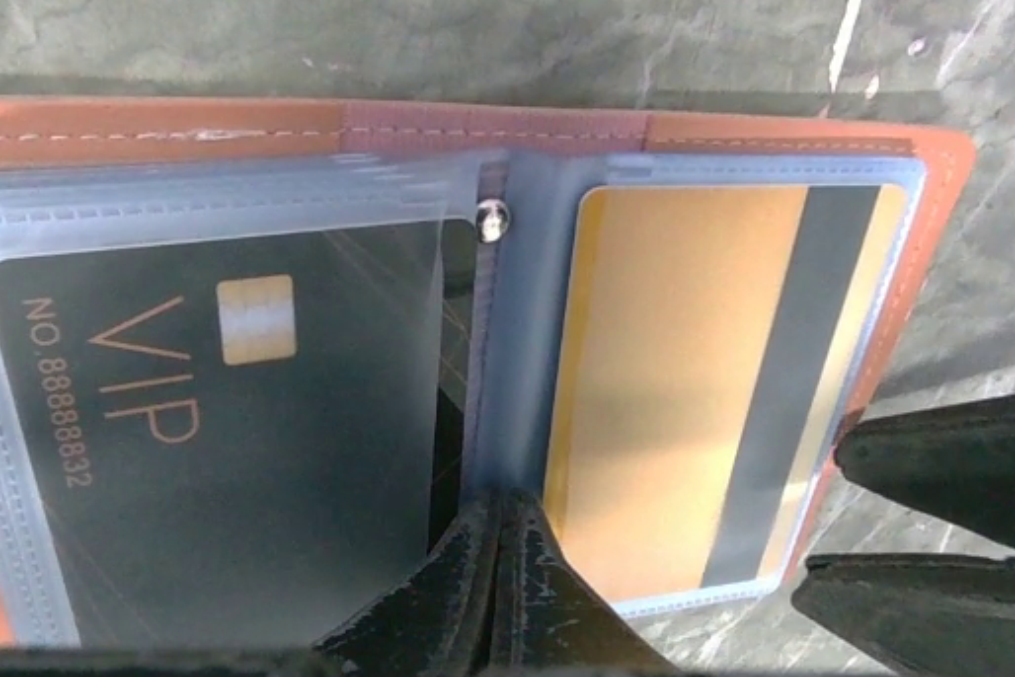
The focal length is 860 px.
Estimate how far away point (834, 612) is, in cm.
14.0
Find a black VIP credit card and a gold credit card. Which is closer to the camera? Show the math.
Black VIP credit card: at (228, 370), depth ≈ 10.1 cm
Gold credit card: at (721, 281), depth ≈ 13.0 cm
Depths: 10.1 < 13.0
Answer: black VIP credit card
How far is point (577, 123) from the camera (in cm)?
11.8
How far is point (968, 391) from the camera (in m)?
0.190
